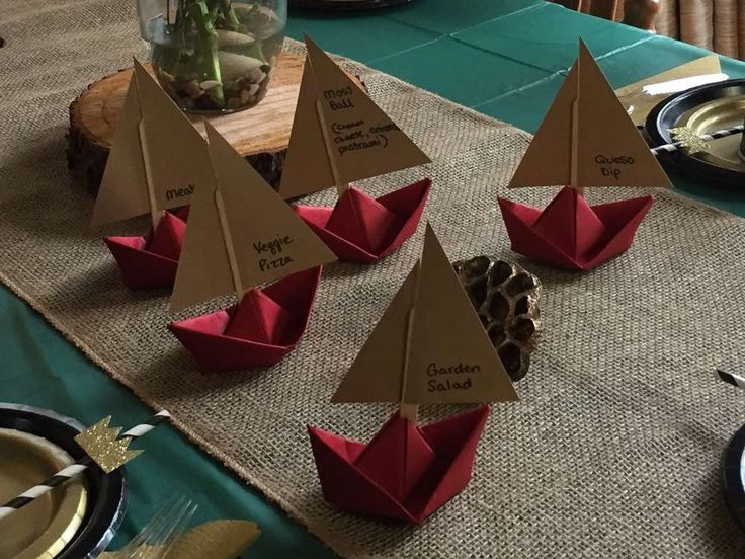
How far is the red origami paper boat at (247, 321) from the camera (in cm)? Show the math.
Edges: (169, 330), (321, 268)
Physical size ~ 14.1 cm
Size in the image = sqrt((321 - 169)**2 + (330 - 268)**2) = 164 px
Focal length ~ 960 px
Depth = focal length * physical size / size in the image = 960 * 14.1 / 164 = 82.5 cm
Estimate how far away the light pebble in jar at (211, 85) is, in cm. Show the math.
Edges: (200, 87), (222, 83)
Physical size ~ 2.7 cm
Size in the image = sqrt((222 - 200)**2 + (87 - 83)**2) = 22 px
Depth = focal length * physical size / size in the image = 960 * 2.7 / 22 = 117.8 cm
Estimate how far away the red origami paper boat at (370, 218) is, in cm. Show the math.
Edges: (294, 209), (429, 193)
Physical size ~ 13.9 cm
Size in the image = sqrt((429 - 294)**2 + (209 - 193)**2) = 136 px
Depth = focal length * physical size / size in the image = 960 * 13.9 / 136 = 98.1 cm
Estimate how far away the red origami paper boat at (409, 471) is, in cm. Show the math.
Edges: (307, 430), (489, 415)
Physical size ~ 12.5 cm
Size in the image = sqrt((489 - 307)**2 + (430 - 415)**2) = 183 px
Depth = focal length * physical size / size in the image = 960 * 12.5 / 183 = 65.6 cm
